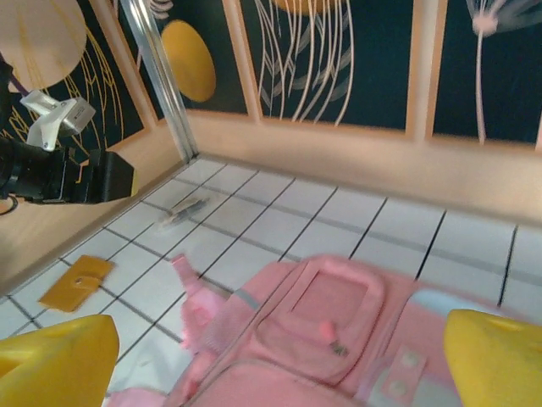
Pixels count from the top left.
Is the distance from the camera to pixel 539,219 greater than the distance to pixel 13,176? True or false?
True.
Is the distance from the camera to pixel 22,305 greater than the distance to pixel 504,386? True or false?
True.
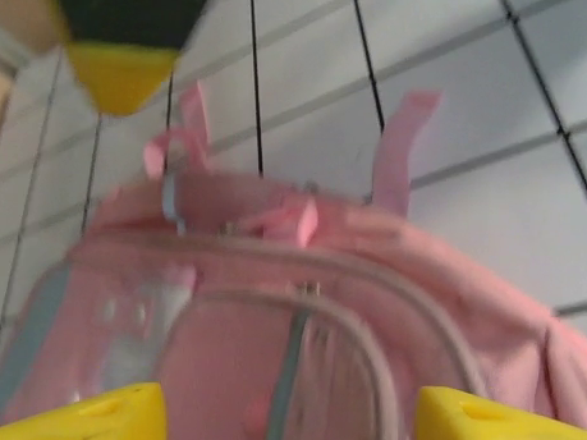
Is the distance from the camera to pixel 358,196 greater than the distance to pixel 501,386? True or false?
True.
Is the distance from the camera to pixel 432,316 greater than the distance to pixel 40,76? True or false?
False.
